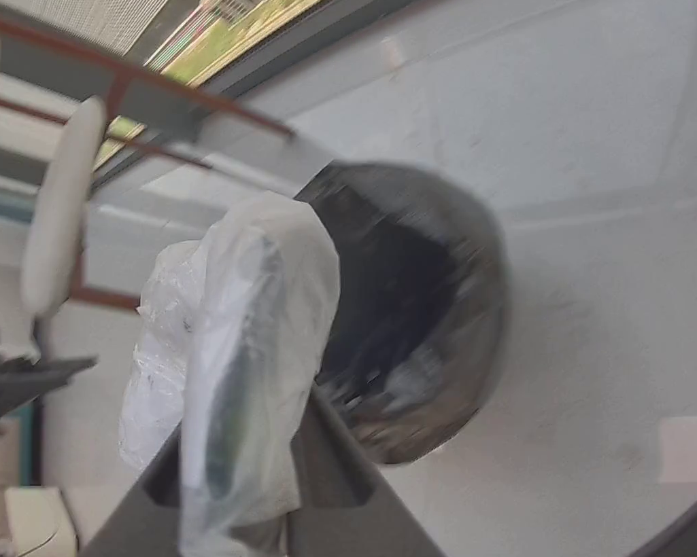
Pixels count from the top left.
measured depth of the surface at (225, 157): 0.893 m
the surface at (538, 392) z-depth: 0.432 m
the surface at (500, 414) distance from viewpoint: 0.456 m
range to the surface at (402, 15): 0.571 m
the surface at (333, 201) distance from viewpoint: 0.337 m
